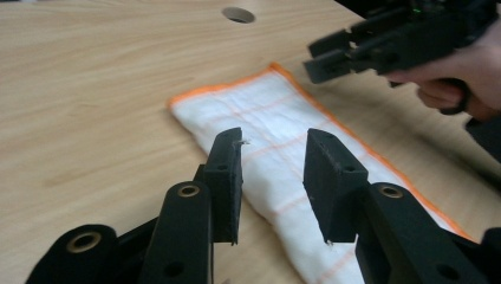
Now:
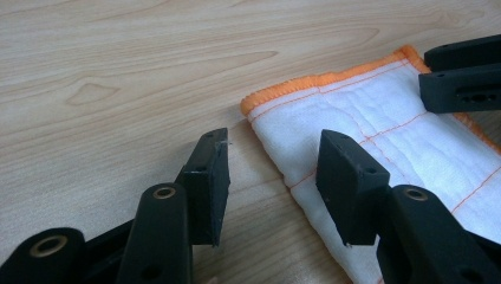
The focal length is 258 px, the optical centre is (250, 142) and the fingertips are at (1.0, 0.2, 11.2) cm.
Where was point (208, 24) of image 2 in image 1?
[149, 66]
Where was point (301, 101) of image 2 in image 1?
[202, 100]
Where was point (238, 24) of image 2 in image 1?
[168, 64]
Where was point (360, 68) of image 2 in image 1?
[243, 79]
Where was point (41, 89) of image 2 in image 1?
[53, 109]
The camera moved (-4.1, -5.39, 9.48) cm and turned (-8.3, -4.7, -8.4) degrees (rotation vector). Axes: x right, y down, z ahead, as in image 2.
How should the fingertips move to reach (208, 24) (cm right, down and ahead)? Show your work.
Same point in image 1: (149, 66)
Lens distortion: small, but the shift is too small to rely on once the turn is undone
Depth ≈ 15.7 cm
Right of the camera = (x - centre x) × depth / focal length = (208 - 250) × 15.7 / 258 = -2.6 cm
Down from the camera = (y - centre y) × depth / focal length = (24 - 142) × 15.7 / 258 = -7.2 cm
From the fingertips = (right, down, depth) - fingertips = (-2.6, -7.2, 15.7) - (1.0, 0.2, 11.2) = (-3.6, -7.4, 4.5) cm
Between the fingers? no
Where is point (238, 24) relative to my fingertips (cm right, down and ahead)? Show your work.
Same point in image 1: (168, 64)
Lens distortion: small
Corrected for the turn = (168, 64) rotated by (8.3, 4.7, 8.4) degrees = (202, 13)
Disparity in x = 202 - 238 = -36 px
Pixels from centre = 202 - 250 = -48 px
Depth = (focal length × move right - pixels from centre × move ahead) / disparity = (258 × (-4.1) - (-48) × 9.48) / (-36) = (-1057.8 - (-455.04)) / (-36) = -602.76 / (-36) = 16.7 cm
Right of the camera = (x - centre x) × depth / focal length = (238 - 250) × 16.7 / 258 = -0.8 cm
Down from the camera = (y - centre y) × depth / focal length = (24 - 142) × 16.7 / 258 = -7.6 cm
From the fingertips = (right, down, depth) - fingertips = (-0.8, -7.6, 16.7) - (1.0, 0.2, 11.2) = (-1.8, -7.8, 5.5) cm
Between the fingers? no
